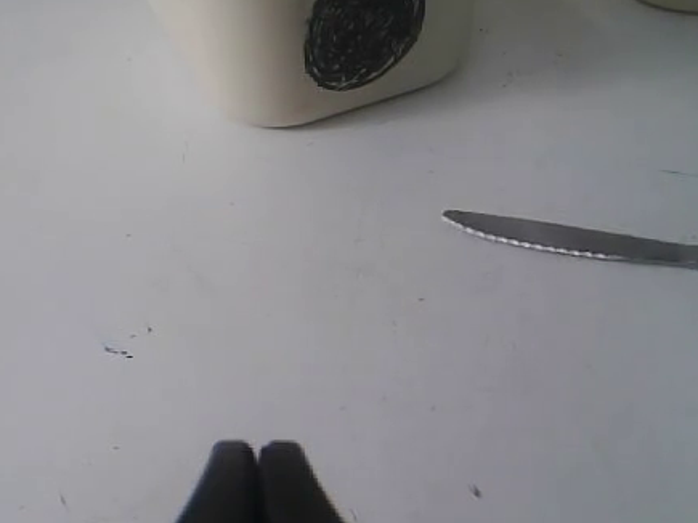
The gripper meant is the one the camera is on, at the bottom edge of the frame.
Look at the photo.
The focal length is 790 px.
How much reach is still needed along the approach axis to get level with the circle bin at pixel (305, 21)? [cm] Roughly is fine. 29 centimetres
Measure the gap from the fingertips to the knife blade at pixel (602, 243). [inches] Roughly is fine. 10 inches
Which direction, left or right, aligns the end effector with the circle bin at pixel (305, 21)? right
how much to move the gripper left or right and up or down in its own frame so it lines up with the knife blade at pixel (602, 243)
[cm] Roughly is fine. right: 15 centimetres, down: 3 centimetres
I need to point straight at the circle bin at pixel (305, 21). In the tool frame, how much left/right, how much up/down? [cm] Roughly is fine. right: 3 centimetres, up: 6 centimetres
